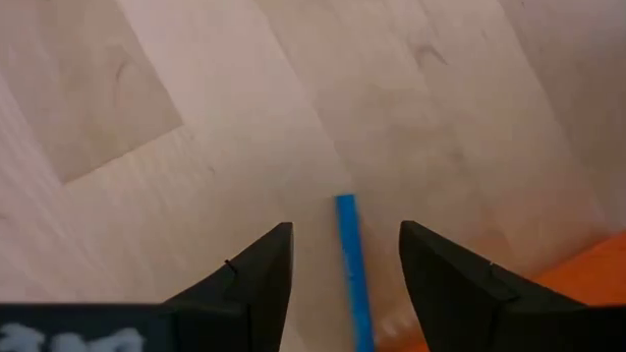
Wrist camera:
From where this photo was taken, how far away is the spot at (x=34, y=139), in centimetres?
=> 12.0 cm
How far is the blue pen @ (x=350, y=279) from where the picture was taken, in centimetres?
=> 13.1 cm
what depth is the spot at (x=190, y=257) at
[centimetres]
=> 12.6 cm
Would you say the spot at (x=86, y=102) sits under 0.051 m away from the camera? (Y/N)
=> N
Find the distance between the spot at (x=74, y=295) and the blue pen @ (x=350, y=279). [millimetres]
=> 104 mm
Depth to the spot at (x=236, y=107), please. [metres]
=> 0.130 m
